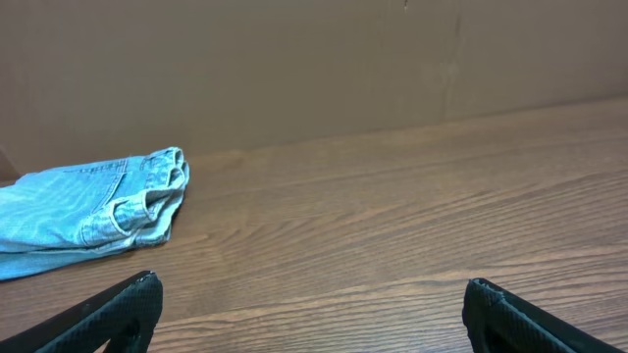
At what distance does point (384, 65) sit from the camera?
0.57m

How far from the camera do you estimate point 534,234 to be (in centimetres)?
34.7

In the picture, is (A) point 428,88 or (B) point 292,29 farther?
(A) point 428,88

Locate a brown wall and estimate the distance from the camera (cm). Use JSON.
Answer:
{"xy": [293, 68], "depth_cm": 54.8}

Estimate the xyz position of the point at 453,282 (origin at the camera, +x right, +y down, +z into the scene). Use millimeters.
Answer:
(131, 100, 301)

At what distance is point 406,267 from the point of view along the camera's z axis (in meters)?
0.32

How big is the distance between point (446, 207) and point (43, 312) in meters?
0.46

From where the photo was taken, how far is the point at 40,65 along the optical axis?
1.602 ft

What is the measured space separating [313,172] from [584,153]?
1.386 ft

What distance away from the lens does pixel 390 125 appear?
634 mm

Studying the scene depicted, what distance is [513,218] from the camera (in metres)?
0.37

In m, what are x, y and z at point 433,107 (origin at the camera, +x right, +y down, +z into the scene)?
(0.233, -0.139, 0.628)

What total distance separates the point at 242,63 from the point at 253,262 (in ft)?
1.12

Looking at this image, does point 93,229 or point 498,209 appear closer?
point 93,229

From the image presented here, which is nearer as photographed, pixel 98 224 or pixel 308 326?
pixel 308 326

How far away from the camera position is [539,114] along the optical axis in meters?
0.64

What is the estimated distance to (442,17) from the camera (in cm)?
54.0

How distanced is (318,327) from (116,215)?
25.6 centimetres
